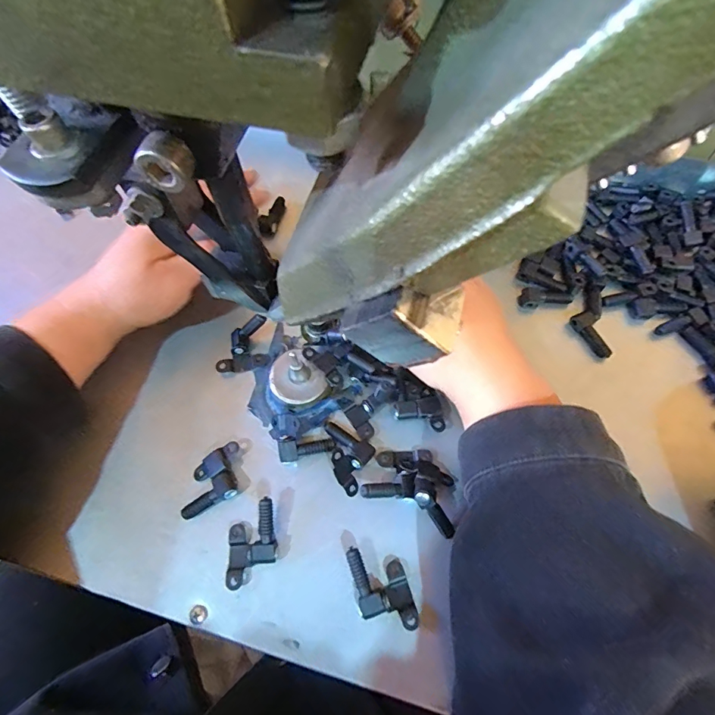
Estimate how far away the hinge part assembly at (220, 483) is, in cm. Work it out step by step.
Opposite edges: (237, 442), (183, 518)
Actual size ≈ 5.9 cm
Apparent size = √((237 − 183)² + (518 − 442)²) = 93 px
Focal length ≈ 430 px
Depth = focal length × actual size ÷ apparent size = 430 × 5.9 ÷ 93 = 27.3 cm
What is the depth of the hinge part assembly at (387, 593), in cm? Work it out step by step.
Opposite edges: (350, 547), (417, 628)
Actual size ≈ 5.9 cm
Apparent size = √((417 − 350)² + (628 − 547)²) = 105 px
Depth = focal length × actual size ÷ apparent size = 430 × 5.9 ÷ 105 = 24.2 cm
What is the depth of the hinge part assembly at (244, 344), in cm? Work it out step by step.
Opposite edges: (253, 316), (252, 370)
Actual size ≈ 3.8 cm
Apparent size = √((253 − 252)² + (370 − 316)²) = 54 px
Depth = focal length × actual size ÷ apparent size = 430 × 3.8 ÷ 54 = 30.3 cm
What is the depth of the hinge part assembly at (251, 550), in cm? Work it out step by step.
Opposite edges: (267, 497), (230, 590)
Actual size ≈ 5.9 cm
Apparent size = √((267 − 230)² + (590 − 497)²) = 100 px
Depth = focal length × actual size ÷ apparent size = 430 × 5.9 ÷ 100 = 25.4 cm
